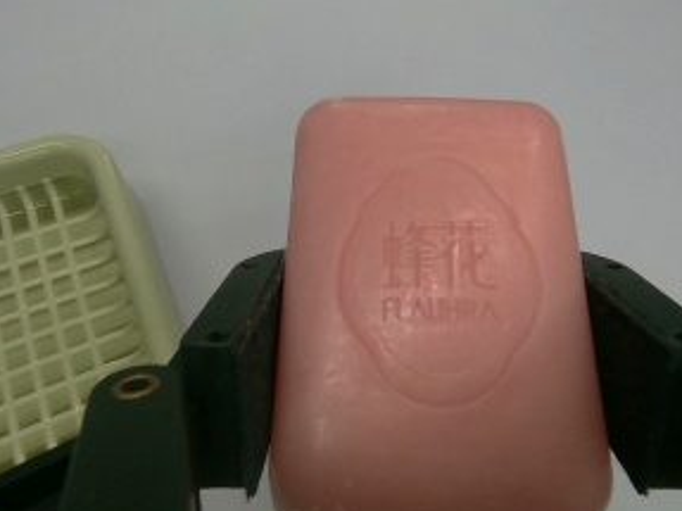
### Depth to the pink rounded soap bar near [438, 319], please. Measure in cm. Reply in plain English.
The pink rounded soap bar near [438, 319] lies at roughly 7.2 cm from the camera.

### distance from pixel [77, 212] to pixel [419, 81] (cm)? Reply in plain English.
The straight-line distance between pixel [77, 212] and pixel [419, 81] is 16.5 cm.

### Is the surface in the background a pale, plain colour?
Yes, the background is a plain pale grey.

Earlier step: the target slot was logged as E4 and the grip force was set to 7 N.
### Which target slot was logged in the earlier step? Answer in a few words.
Slot E4

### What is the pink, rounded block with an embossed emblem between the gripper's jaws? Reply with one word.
Soap

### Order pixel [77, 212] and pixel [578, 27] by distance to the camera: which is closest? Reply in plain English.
Out of pixel [77, 212] and pixel [578, 27], closest to the camera is pixel [77, 212].

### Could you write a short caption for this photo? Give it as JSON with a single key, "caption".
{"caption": "A pink bar of soap between dark gripper jaws, beside a pale green slatted container"}

